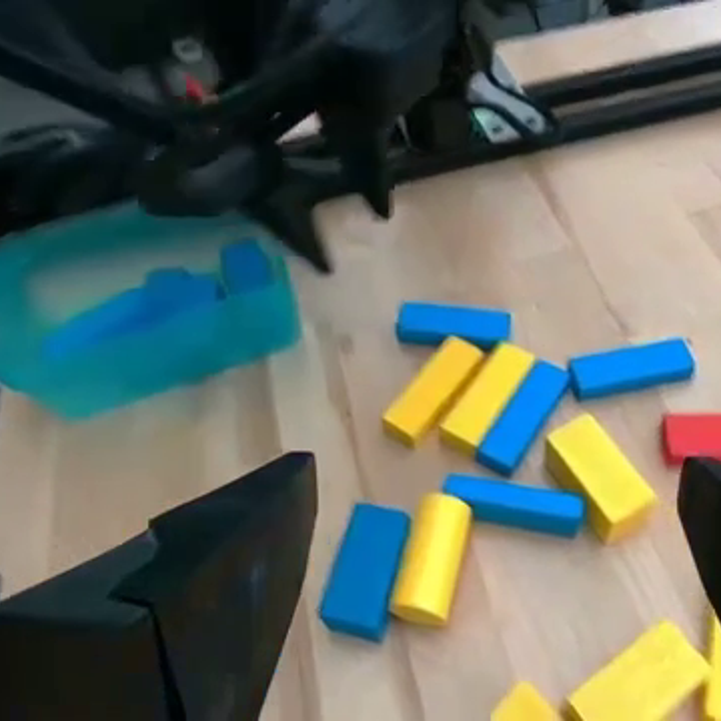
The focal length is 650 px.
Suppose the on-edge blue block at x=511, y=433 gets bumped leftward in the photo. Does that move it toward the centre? yes
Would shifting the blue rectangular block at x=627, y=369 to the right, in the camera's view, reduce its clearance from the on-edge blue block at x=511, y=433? no
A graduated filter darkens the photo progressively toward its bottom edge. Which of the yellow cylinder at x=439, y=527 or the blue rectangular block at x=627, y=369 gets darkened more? the yellow cylinder
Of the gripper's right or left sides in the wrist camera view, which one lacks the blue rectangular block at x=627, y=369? left
